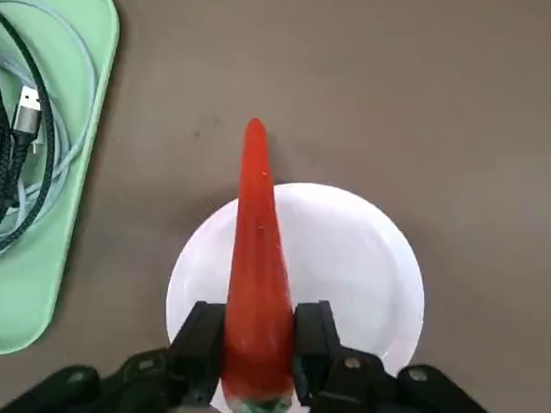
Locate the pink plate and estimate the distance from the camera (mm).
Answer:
(358, 257), 264 mm

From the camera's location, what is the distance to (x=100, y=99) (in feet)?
0.791

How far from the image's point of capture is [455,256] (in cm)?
27.4

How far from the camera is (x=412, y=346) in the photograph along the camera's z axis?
0.267 meters

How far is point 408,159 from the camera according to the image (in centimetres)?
26.4

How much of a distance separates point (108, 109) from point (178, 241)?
4.08 inches

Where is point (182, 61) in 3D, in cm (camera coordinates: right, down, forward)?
(-6.4, -10.0, 25.0)

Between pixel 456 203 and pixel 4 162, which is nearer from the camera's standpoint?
pixel 4 162

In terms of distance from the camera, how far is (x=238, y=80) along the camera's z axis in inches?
9.95

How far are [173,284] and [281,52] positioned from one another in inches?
7.00

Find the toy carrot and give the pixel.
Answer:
(257, 257)

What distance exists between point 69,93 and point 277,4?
15.5 centimetres

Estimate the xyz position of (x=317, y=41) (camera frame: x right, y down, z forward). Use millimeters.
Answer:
(30, -117, 253)

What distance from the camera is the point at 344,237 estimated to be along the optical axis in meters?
0.260

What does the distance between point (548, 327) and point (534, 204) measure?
0.336ft

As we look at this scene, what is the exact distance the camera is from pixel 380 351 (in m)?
0.272

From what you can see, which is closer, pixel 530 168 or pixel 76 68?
pixel 76 68

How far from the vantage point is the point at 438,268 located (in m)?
0.274
